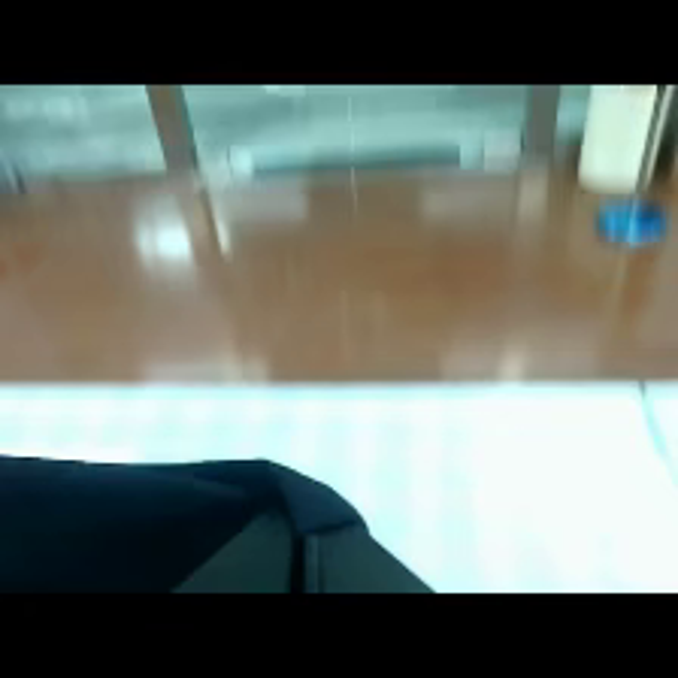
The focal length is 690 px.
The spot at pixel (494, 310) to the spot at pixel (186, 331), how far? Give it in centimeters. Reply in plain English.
Approximately 48.8 centimetres.
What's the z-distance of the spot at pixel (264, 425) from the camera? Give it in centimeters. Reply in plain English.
95.0 centimetres or so.
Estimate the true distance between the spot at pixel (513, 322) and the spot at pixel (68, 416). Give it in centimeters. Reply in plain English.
I'd say 67.3 centimetres.
